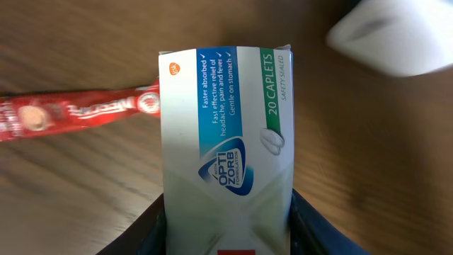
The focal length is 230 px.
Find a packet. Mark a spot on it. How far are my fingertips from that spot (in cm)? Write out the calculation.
Where the fingertips would meet: pixel (223, 211), depth ≈ 9.5 cm
Packet: pixel (49, 113), depth ≈ 15.7 cm
Forward = object depth - fingertip depth = 15.7 - 9.5 = 6.2 cm
Right of the fingertips ≈ -12.0 cm
Down from the fingertips ≈ -4.4 cm
Total distance = sqrt(forward^2 + right^2 + down^2) = sqrt(6.2^2 + (-12.0)^2 + (-4.4)^2) = 14.2 cm
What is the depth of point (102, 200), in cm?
17.2
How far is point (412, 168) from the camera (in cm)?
19.7
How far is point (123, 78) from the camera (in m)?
0.172
